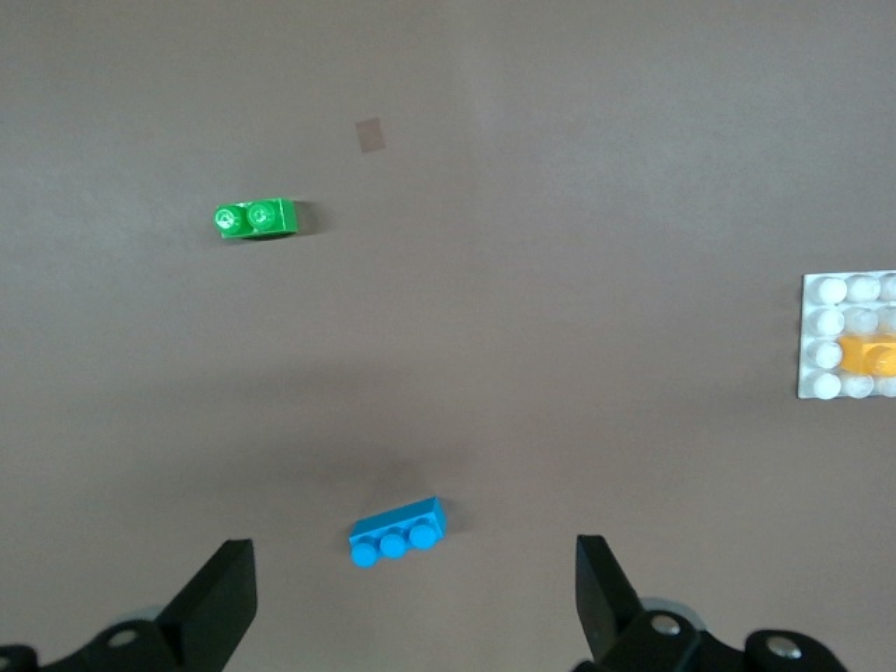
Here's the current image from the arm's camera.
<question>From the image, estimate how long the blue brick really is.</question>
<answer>10.1 cm</answer>
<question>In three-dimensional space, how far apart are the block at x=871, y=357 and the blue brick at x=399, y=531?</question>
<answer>49.5 cm</answer>
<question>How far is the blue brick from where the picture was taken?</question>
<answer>55.3 cm</answer>
